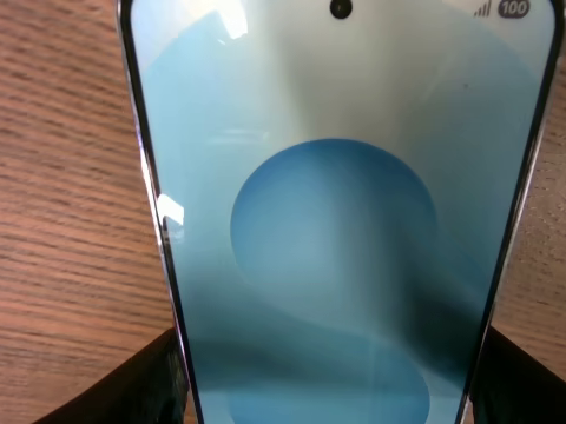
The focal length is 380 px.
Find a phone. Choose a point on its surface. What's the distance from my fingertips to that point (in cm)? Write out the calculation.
Where the fingertips would meet: at (326, 348), depth ≈ 9.5 cm
Phone: at (337, 113), depth ≈ 6.5 cm
Ahead = object depth − fingertip depth = 6.5 − 9.5 = -3.0 cm
Right of the fingertips ≈ 0.2 cm
Down from the fingertips ≈ -5.1 cm
Distance = √(ahead² + right² + down²) = √((-3.0)² + 0.2² + (-5.1)²) = 5.9 cm
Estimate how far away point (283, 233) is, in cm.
7.3
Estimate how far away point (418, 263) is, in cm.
7.7
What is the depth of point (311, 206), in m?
0.072
